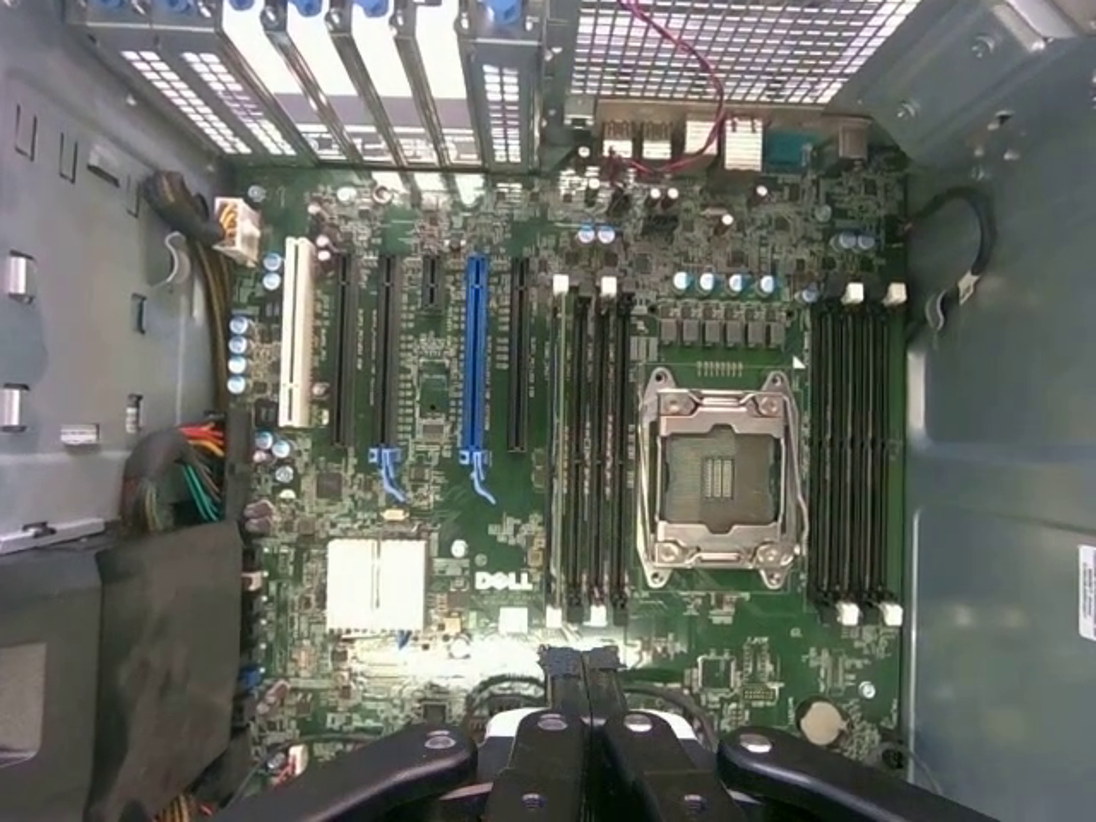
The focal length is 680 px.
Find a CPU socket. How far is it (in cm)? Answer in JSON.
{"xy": [721, 488], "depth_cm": 32.2}
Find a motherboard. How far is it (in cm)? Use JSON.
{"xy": [579, 410], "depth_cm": 32.2}
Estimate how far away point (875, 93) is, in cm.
27.0
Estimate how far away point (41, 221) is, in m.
0.207
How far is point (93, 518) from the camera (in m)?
0.233
